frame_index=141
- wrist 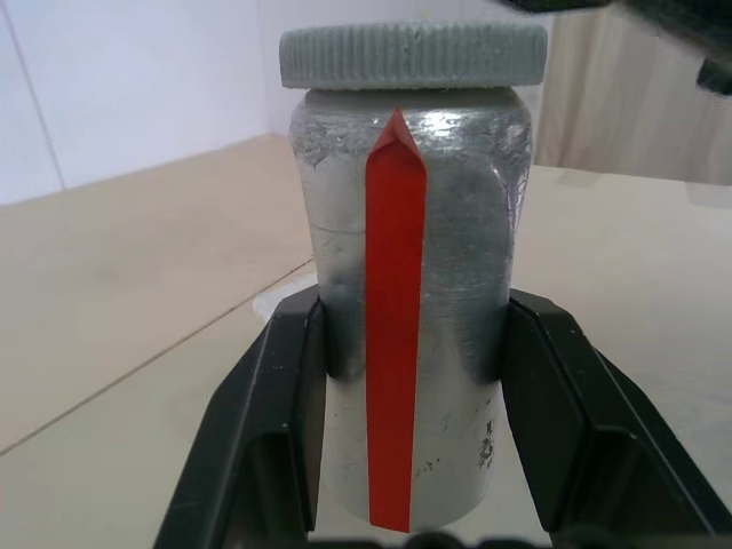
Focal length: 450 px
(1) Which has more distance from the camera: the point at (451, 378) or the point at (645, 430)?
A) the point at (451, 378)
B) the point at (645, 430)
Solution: A)
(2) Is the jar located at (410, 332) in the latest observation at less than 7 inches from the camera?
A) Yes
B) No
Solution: A)
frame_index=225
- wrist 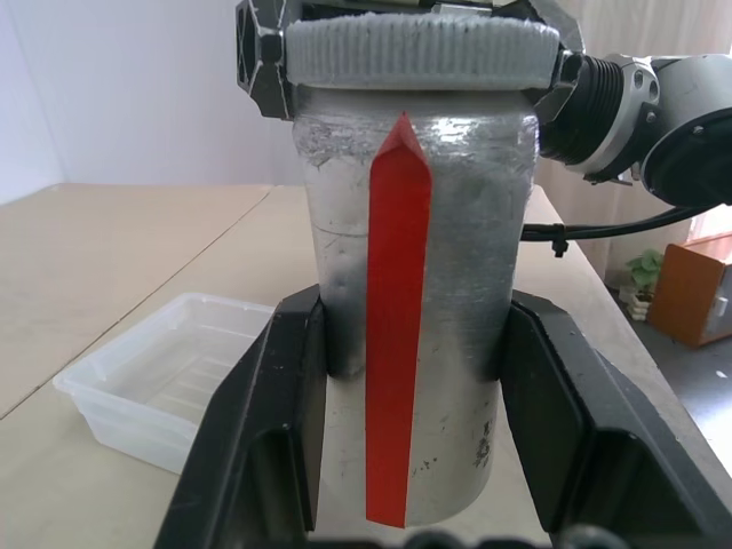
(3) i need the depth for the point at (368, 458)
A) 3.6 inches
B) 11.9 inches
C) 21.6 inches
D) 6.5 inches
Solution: A)
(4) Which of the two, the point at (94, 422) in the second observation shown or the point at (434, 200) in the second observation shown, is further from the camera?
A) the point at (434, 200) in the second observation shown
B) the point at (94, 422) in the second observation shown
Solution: B)
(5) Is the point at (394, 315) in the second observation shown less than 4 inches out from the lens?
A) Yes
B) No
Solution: A)
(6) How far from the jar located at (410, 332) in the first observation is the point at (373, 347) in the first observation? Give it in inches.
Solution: 0.3 inches
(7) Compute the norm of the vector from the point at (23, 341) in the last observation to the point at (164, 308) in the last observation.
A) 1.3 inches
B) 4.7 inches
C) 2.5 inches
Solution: B)
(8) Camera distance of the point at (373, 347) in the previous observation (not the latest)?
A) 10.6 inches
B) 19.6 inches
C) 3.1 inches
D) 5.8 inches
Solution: C)
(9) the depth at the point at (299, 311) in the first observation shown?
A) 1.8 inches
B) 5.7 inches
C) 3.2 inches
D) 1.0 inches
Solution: C)
